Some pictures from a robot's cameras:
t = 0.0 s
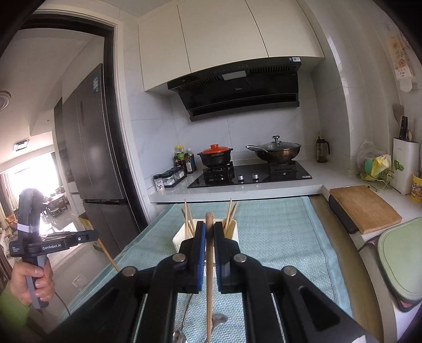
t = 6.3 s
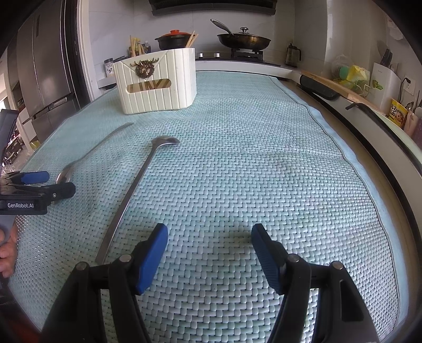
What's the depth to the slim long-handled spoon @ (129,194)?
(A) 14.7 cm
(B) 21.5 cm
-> (A)
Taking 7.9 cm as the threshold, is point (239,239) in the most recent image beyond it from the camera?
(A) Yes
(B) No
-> (A)
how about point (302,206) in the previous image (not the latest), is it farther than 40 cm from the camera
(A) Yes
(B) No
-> (A)
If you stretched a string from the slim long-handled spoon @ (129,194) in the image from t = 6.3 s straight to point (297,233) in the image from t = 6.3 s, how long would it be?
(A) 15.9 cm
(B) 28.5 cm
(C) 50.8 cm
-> (A)
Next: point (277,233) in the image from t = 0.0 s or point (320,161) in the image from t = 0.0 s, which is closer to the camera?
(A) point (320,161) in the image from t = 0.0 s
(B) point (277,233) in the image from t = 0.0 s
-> (B)
